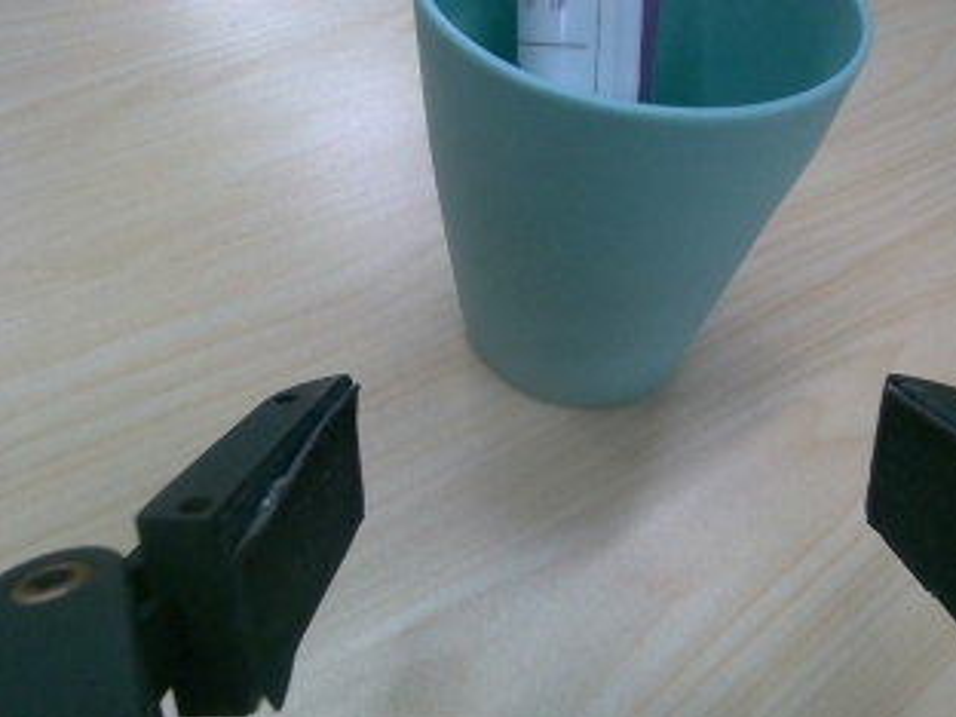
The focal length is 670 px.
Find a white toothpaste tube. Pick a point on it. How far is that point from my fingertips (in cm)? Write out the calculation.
Where the fingertips would meet: at (605, 412), depth ≈ 11.4 cm
White toothpaste tube: at (583, 38), depth ≈ 13.4 cm
Forward = object depth − fingertip depth = 13.4 − 11.4 = 2.0 cm
Right of the fingertips ≈ -0.3 cm
Down from the fingertips ≈ -7.4 cm
Total distance = √(forward² + right² + down²) = √(2.0² + (-0.3)² + (-7.4)²) = 7.7 cm
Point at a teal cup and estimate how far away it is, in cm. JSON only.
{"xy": [608, 197], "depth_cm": 11.6}
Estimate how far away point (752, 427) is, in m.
0.190
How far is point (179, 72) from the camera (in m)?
0.257
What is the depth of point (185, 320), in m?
0.192
